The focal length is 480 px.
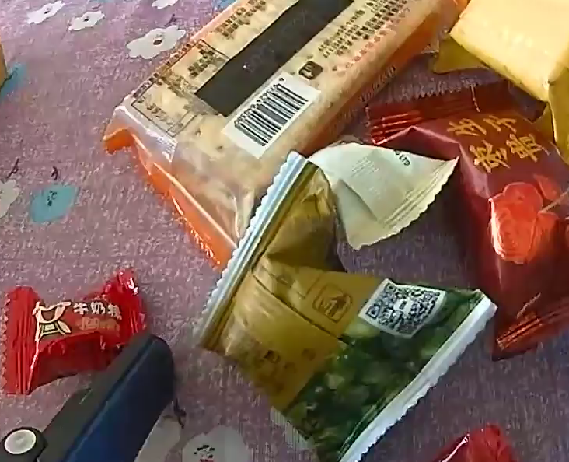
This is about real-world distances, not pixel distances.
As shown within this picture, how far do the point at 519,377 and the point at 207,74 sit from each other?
12.4 cm

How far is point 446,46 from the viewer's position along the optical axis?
0.151 metres

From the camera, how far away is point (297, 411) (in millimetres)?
92

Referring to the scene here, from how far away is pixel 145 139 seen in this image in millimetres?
139

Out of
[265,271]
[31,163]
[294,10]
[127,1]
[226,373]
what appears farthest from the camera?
[127,1]

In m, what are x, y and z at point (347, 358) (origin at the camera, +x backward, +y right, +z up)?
(-0.086, 0.011, -0.024)

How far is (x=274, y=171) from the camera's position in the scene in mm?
126

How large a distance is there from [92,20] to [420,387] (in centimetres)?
23.5

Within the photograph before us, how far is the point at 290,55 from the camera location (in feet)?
0.456

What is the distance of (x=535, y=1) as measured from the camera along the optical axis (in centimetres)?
11.0

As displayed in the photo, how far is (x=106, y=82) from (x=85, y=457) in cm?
15.8

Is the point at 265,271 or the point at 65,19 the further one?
the point at 65,19

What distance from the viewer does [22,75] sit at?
0.686 ft

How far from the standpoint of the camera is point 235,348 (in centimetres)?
9.4

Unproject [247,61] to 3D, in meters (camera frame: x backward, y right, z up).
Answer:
(-0.140, -0.012, 0.051)

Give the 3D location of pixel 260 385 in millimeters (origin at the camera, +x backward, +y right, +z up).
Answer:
(-94, -6, -31)

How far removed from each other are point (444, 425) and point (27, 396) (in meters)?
0.115

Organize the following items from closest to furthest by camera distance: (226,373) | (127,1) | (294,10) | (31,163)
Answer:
(226,373)
(294,10)
(31,163)
(127,1)

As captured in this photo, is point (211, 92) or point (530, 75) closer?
point (530, 75)

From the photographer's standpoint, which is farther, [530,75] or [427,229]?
[427,229]

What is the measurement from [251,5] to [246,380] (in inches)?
4.64

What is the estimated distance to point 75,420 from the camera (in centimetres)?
8.2

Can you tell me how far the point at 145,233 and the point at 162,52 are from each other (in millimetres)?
93
